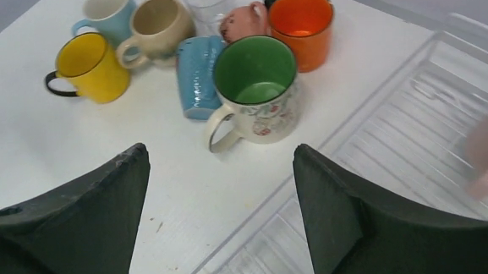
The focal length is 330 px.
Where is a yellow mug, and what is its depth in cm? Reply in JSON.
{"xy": [86, 62], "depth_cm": 53.8}
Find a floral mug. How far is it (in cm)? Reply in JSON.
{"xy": [255, 70], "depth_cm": 46.4}
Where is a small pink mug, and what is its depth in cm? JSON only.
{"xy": [244, 20], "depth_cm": 48.8}
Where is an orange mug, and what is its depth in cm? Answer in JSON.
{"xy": [301, 15], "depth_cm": 49.0}
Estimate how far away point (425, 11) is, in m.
0.51
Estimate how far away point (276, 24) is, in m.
0.48
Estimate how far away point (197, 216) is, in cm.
42.9
